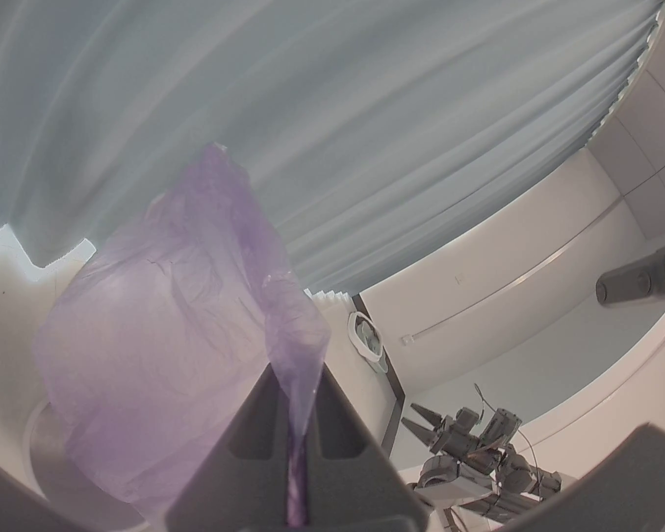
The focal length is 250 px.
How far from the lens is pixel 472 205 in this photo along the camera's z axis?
4.295 feet

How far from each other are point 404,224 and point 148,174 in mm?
991

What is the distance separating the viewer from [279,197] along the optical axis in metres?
0.56

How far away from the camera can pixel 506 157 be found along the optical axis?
0.93m

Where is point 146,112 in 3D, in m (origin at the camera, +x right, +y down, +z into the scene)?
(-0.197, -0.162, 0.194)

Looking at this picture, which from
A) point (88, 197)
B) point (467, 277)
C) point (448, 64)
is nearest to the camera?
point (88, 197)

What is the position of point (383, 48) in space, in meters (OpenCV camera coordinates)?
(0.087, -0.312, 0.292)

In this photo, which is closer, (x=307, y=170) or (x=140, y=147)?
(x=140, y=147)

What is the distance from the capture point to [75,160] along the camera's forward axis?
0.652 ft

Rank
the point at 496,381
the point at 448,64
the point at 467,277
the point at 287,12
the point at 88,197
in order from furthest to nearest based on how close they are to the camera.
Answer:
the point at 467,277
the point at 496,381
the point at 448,64
the point at 88,197
the point at 287,12

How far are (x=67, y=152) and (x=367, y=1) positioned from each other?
1.461 ft

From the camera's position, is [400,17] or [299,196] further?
[299,196]

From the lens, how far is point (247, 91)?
1.038ft

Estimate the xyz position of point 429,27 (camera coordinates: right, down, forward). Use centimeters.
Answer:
(16.3, -34.5, 27.3)

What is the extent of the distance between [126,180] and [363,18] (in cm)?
46.5

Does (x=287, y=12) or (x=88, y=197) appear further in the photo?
(x=88, y=197)

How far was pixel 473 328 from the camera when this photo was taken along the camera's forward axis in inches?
78.02

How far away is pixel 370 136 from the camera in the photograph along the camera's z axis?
50.5 cm

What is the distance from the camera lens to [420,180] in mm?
757

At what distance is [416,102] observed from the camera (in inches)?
18.41

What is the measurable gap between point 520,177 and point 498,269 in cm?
88.0

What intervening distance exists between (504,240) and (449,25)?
2.05 metres

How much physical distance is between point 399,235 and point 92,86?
120.0 cm
